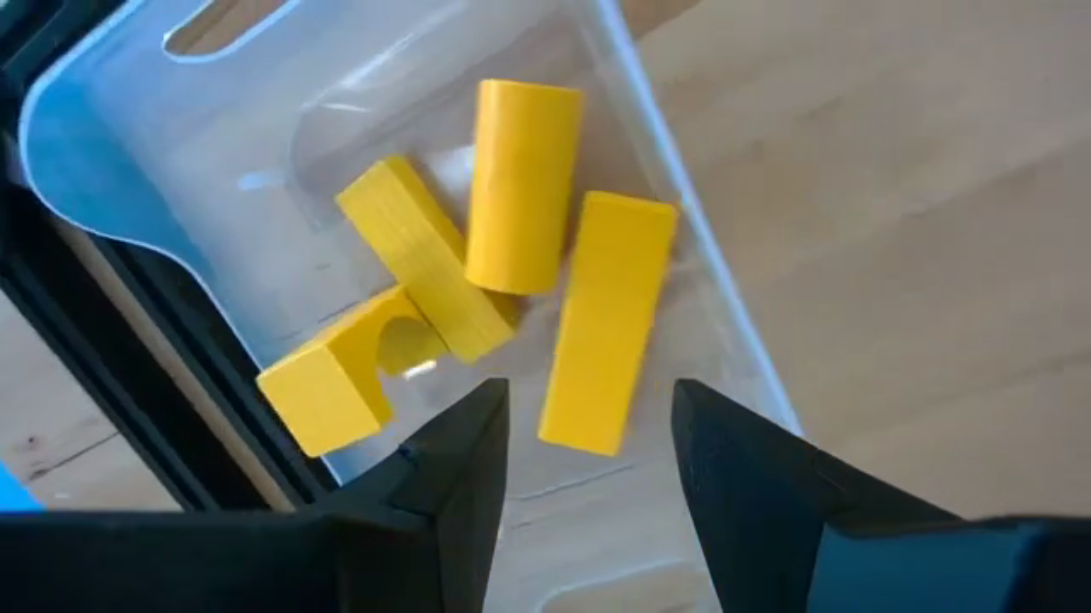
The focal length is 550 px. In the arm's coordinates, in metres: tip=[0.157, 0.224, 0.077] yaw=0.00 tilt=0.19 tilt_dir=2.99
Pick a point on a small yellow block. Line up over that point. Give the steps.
Small yellow block: pixel (626, 223)
Spot straight below the gripper: (624, 300)
Offset right in the image ~ -0.001 m
Offset up in the image ~ 0.025 m
Image right, in the arm's axes = (cos(yaw), sin(yaw)) = (cos(0.00), sin(0.00)) = (1.000, 0.000)
Image up, in the arm's axes = (-sin(yaw), cos(yaw)) = (0.000, 1.000)
Move = offset right * image right + offset up * image up = -0.001 * (1.000, 0.000) + 0.025 * (0.000, 1.000) = (-0.001, 0.025) m
Target = tip + move = (0.157, 0.224) + (-0.001, 0.025) = (0.156, 0.249) m
Length of the move = sqrt((-0.001)**2 + 0.025**2) = 0.025 m
Lined up before the move (within 0.02 m)? 0.025 >= 0.02, so no
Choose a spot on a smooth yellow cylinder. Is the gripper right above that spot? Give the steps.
Smooth yellow cylinder: pixel (529, 113)
Spot straight below the gripper: (624, 300)
Offset right in the image ~ -0.028 m
Offset up in the image ~ 0.057 m
Image right, in the arm's axes = (cos(yaw), sin(yaw)) = (cos(0.00), sin(0.00)) = (1.000, 0.000)
Image up, in the arm's axes = (-sin(yaw), cos(yaw)) = (0.000, 1.000)
Move = offset right * image right + offset up * image up = -0.028 * (1.000, 0.000) + 0.057 * (0.000, 1.000) = (-0.028, 0.057) m
Target = tip + move = (0.157, 0.224) + (-0.028, 0.057) = (0.129, 0.281) m
Length of the move = sqrt((-0.028)**2 + 0.057**2) = 0.064 m
Lined up (within 0.02 m)? 0.064 >= 0.02, so no
